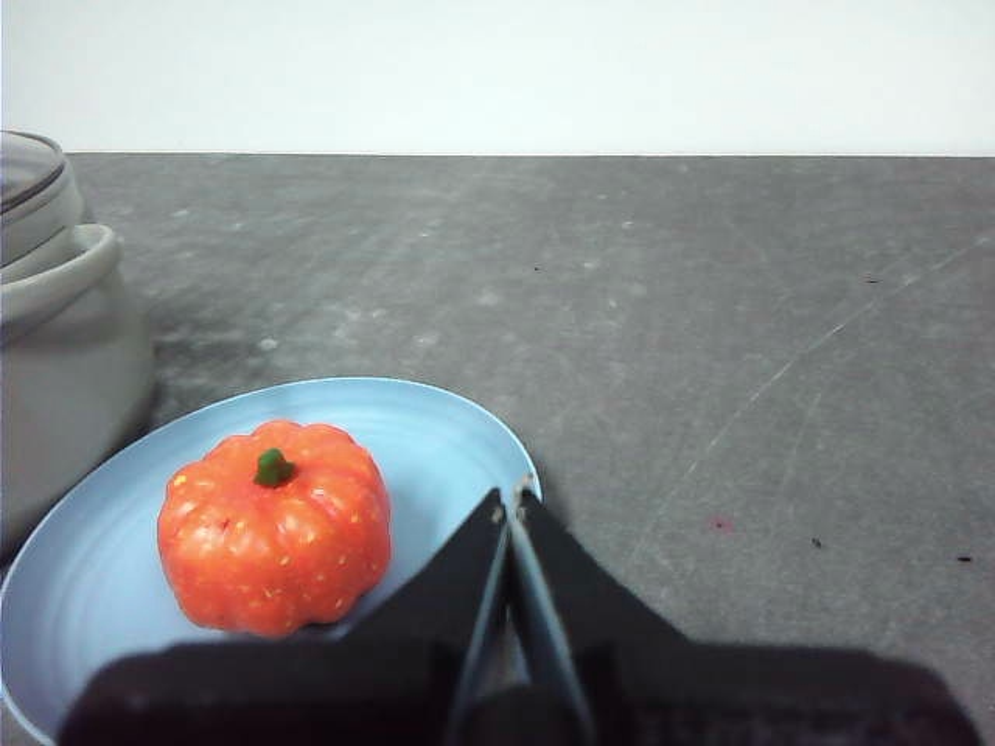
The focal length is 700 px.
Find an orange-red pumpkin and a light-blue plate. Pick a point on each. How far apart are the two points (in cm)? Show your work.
Orange-red pumpkin: at (274, 527), depth ~ 23.0 cm
Light-blue plate: at (95, 543), depth ~ 29.2 cm
Offset across the image ~ 9.7 cm
Depth offset = 29.2 - 23.0 = 6.2 cm
Total distance = sqrt(offset across the image**2 + depth offset**2) = sqrt(9.7**2 + 6.2**2) = 11.5 cm
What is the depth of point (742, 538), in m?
0.284
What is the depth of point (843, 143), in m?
0.694
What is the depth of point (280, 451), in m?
0.244
